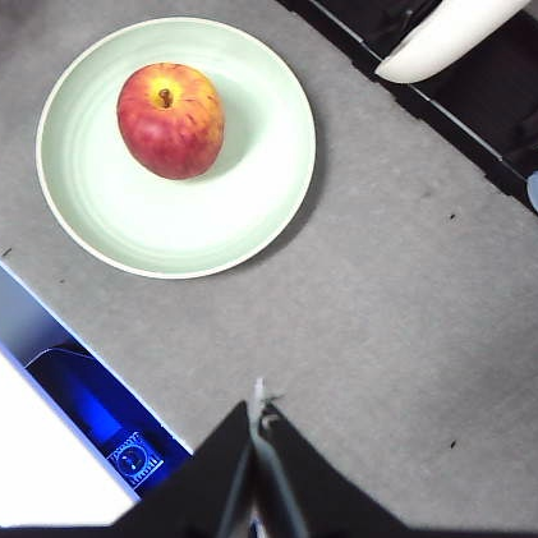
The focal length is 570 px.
Q: Judging by the image, how wide do you think the apple is? Roughly is fine. Reply in plain English.
A: Best guess: 69 millimetres.
Q: What depth does the camera see the plate at? Roughly is fine. Reply in plain English.
A: That's 430 millimetres.
